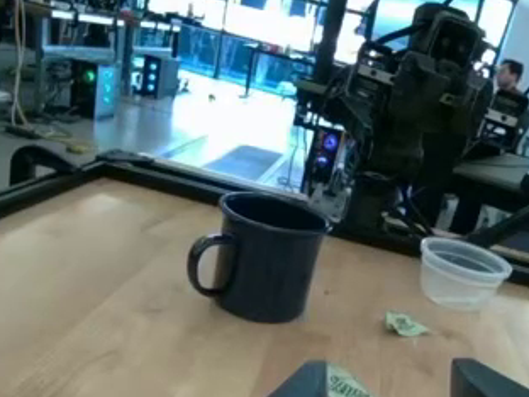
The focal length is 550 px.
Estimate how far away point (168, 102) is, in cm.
500.4
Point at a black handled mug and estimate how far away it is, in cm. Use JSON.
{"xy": [272, 233], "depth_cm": 45.6}
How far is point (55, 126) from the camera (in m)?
3.84
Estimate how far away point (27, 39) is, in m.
4.17
